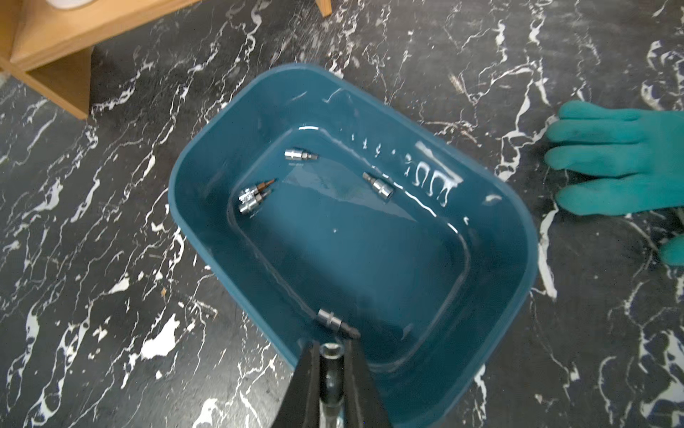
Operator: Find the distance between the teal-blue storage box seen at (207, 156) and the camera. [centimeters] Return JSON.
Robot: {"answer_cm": 21.1}
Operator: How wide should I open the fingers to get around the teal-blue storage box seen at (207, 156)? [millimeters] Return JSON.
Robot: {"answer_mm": 167}
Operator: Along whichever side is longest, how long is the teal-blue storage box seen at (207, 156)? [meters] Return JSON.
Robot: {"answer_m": 0.249}
